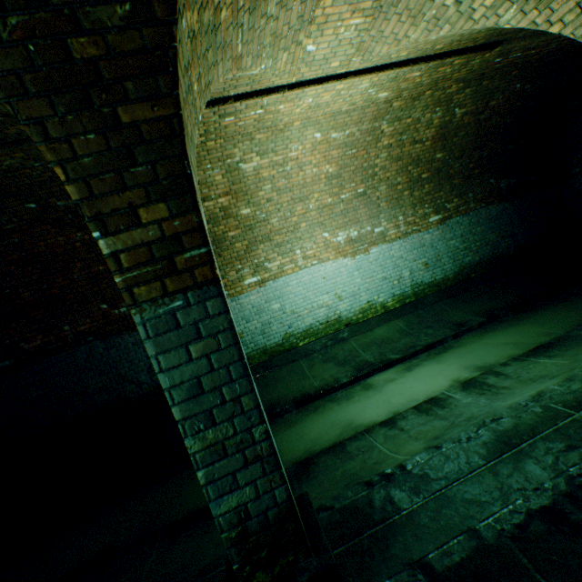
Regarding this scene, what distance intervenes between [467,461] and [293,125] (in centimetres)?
533

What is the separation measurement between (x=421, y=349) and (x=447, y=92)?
5240mm

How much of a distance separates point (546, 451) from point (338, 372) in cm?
391

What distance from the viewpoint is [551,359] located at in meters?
3.74

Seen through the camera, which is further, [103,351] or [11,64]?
[103,351]

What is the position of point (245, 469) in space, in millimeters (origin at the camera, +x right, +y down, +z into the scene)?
(-245, 974, 1586)

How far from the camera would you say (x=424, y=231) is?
7.50m

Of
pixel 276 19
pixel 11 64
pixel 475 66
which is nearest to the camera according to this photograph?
pixel 11 64

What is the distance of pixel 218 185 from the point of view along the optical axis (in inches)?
221

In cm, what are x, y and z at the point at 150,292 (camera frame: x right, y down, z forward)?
(-72, 1, 149)

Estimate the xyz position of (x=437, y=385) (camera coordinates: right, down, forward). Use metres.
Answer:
(2.22, 1.43, 4.41)

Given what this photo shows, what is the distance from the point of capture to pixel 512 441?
2.27 meters

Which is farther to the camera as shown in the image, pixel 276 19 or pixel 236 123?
pixel 236 123

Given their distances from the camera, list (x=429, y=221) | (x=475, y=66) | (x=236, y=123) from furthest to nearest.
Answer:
(x=429, y=221) > (x=475, y=66) > (x=236, y=123)

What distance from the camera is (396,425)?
11.6 ft

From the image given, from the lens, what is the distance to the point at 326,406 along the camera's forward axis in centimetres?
498

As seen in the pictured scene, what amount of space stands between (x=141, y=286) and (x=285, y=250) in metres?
5.33

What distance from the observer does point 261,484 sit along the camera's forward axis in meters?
1.60

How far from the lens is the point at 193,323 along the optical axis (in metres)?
1.54

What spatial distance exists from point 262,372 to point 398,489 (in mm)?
4540

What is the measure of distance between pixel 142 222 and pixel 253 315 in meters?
5.18

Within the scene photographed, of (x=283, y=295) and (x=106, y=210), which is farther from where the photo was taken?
(x=283, y=295)

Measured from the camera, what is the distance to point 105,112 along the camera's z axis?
138 centimetres
